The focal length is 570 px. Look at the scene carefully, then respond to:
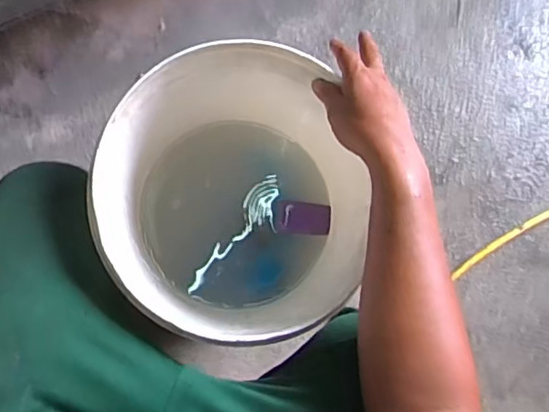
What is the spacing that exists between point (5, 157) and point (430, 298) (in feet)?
2.351

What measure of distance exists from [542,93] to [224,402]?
31.31 inches

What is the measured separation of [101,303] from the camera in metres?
0.572

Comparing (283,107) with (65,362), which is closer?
(65,362)

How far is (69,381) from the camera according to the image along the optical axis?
0.543 meters

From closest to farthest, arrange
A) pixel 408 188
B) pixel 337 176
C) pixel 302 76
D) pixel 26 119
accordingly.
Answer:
1. pixel 408 188
2. pixel 302 76
3. pixel 337 176
4. pixel 26 119

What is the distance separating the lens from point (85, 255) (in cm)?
58.6

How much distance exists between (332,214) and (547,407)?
491 mm

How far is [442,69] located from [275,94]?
0.360 m

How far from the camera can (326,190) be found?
827mm

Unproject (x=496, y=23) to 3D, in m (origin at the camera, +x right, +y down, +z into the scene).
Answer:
(0.394, -0.323, 1.015)

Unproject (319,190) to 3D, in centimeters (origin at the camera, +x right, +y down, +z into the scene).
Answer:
(6.5, -2.3, 83.1)

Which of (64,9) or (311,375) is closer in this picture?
(311,375)

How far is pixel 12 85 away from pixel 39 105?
5.3 cm

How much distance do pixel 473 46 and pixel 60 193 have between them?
75.6 cm

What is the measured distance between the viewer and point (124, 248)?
0.657m

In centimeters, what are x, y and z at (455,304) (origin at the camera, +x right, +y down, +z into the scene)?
(15.9, 8.7, 50.4)

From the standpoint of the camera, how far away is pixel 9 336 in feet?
1.794

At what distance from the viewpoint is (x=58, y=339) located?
550 mm

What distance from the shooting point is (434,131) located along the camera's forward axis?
0.991 metres

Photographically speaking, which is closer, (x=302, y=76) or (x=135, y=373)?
(x=135, y=373)

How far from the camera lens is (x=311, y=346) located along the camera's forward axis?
607mm

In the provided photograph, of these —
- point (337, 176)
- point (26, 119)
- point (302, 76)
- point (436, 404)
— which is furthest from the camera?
point (26, 119)
